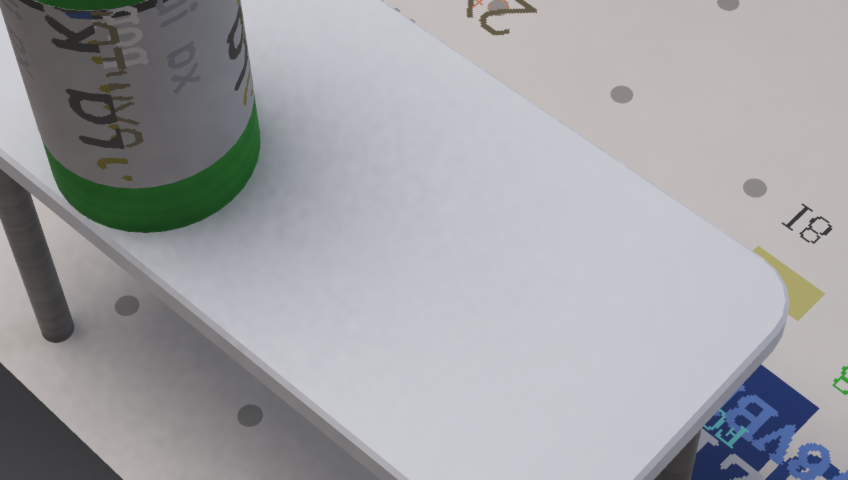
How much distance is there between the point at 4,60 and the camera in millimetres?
388

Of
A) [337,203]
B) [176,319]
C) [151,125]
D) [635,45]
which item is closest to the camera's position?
[151,125]

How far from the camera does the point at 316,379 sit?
0.342 meters

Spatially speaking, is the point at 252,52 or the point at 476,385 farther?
the point at 252,52

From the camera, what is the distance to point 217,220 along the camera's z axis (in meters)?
0.363

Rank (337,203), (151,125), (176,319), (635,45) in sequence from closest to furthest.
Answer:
(151,125) → (337,203) → (176,319) → (635,45)

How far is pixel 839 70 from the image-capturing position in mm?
508

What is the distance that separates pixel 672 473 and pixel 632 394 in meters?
0.084

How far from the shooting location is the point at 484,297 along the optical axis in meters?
0.352

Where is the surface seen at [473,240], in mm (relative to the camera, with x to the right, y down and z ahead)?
(10, 0, 359)

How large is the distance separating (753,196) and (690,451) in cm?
9.9

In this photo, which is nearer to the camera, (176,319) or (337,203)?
(337,203)

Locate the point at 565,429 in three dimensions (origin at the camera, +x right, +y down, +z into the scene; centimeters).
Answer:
(2.6, 3.5, 33.5)

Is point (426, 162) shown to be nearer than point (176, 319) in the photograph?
Yes

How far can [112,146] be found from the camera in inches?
13.34

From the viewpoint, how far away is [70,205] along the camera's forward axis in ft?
1.201

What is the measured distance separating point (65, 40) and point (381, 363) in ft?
0.275

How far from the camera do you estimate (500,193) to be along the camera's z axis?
0.366 m

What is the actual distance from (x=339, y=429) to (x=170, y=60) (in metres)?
0.074

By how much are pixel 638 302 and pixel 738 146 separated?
154 mm

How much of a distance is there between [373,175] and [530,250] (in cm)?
3.6

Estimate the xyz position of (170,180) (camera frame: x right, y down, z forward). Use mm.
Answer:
(-48, -11, 349)

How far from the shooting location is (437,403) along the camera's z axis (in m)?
0.339
